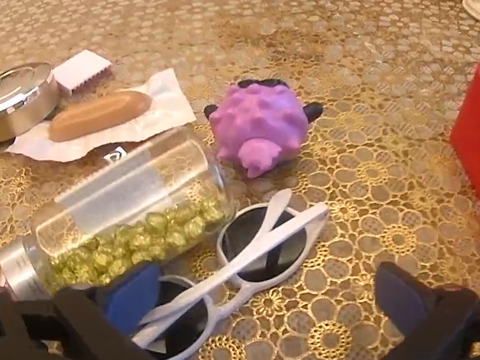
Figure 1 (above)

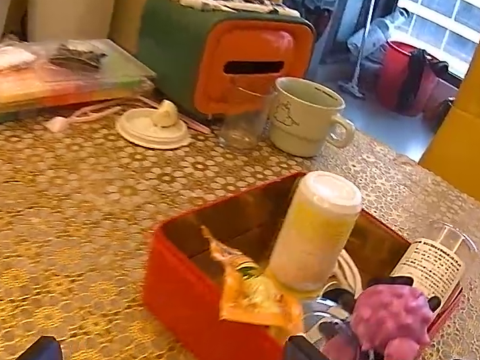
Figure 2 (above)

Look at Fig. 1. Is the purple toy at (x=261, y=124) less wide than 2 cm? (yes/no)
No.
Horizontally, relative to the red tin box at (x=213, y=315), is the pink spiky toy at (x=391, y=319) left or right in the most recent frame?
Right.
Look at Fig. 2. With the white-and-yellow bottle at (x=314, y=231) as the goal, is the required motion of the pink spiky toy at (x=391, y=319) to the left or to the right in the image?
Left.
